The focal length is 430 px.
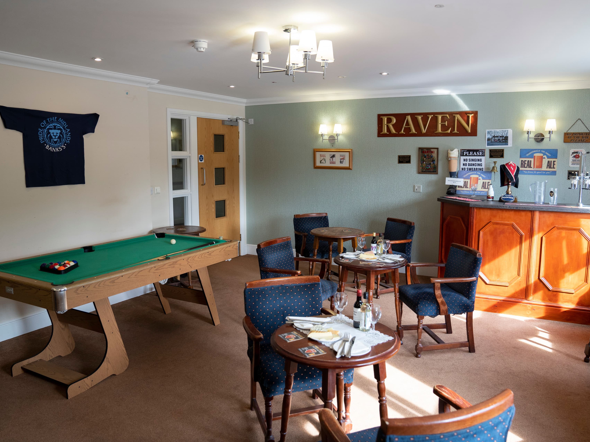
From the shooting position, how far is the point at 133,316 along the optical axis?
179 inches

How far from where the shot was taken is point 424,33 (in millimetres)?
3157

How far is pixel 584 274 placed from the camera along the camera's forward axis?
4.12 m

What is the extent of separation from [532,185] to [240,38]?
155 inches

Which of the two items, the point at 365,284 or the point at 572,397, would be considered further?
the point at 365,284

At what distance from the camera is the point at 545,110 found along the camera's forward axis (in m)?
5.09

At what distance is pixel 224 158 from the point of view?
669 cm

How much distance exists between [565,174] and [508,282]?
171cm

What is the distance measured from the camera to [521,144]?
5230 mm

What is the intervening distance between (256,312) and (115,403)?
1.20 meters

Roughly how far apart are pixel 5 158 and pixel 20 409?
2.21 meters

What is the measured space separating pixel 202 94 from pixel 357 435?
205 inches

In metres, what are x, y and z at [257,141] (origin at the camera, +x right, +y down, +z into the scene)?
(-0.60, -1.28, 6.97)

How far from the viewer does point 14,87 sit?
3.95 meters

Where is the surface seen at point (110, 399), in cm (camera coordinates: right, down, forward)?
(-126, 122, 298)

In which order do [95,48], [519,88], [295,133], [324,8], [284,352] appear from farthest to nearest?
1. [295,133]
2. [519,88]
3. [95,48]
4. [324,8]
5. [284,352]

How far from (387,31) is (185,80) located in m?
2.81

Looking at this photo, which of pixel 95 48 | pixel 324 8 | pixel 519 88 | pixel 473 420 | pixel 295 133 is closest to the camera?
pixel 473 420

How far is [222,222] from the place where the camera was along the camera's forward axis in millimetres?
6742

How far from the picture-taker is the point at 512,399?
1.39 m

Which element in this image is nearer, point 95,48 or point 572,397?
point 572,397

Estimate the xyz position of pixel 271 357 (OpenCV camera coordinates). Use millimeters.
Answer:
(-135, 781, 2478)

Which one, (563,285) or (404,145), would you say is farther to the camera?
(404,145)
